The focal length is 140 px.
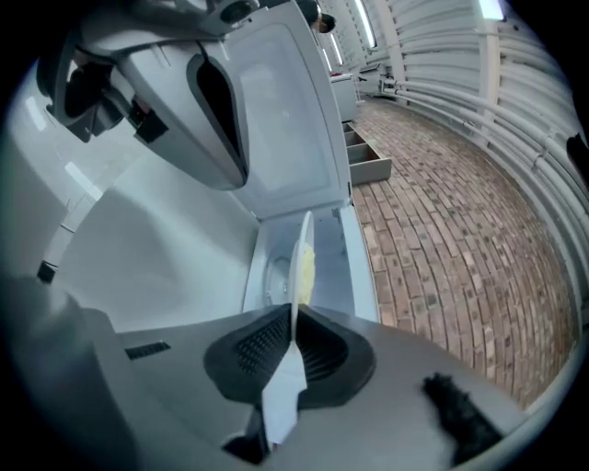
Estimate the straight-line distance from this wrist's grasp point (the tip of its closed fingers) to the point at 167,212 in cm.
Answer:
20.7

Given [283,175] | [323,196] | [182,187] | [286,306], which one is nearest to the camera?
[286,306]

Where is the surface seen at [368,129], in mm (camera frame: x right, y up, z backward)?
(783, 1152, -1187)

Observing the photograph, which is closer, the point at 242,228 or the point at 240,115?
the point at 240,115

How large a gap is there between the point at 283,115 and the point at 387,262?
57.2 centimetres

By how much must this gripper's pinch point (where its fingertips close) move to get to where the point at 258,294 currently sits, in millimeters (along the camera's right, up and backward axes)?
(-68, -64, -150)

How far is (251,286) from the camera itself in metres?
0.268

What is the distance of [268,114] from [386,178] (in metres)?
0.804

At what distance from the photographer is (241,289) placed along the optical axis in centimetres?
27.4

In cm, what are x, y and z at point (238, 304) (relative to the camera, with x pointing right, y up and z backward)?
(-11.7, -14.2, -25.6)

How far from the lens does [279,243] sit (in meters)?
0.376

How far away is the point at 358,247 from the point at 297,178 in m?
0.170

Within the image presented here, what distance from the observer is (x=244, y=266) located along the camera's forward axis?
0.297 m

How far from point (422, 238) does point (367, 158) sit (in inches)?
24.90

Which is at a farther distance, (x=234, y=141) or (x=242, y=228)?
(x=242, y=228)

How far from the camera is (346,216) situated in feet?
0.899

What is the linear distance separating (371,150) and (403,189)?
318 millimetres

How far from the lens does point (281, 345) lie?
89mm

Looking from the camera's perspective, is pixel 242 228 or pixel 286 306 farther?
pixel 242 228

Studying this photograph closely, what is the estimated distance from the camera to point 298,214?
1.082 feet

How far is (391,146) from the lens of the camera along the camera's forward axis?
2.920ft

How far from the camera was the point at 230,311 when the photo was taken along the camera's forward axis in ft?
0.766

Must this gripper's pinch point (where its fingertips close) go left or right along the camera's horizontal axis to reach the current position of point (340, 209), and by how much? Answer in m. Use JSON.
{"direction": "right", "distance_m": 0.103}

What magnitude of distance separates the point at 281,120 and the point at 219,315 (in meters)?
0.336

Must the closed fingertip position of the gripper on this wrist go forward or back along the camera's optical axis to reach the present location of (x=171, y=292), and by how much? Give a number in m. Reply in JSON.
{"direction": "forward", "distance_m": 0.041}

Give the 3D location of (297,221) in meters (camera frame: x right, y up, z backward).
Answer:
(0.004, 0.036, -0.348)

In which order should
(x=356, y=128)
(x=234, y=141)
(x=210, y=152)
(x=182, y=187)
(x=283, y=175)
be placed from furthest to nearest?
(x=356, y=128) → (x=283, y=175) → (x=182, y=187) → (x=234, y=141) → (x=210, y=152)
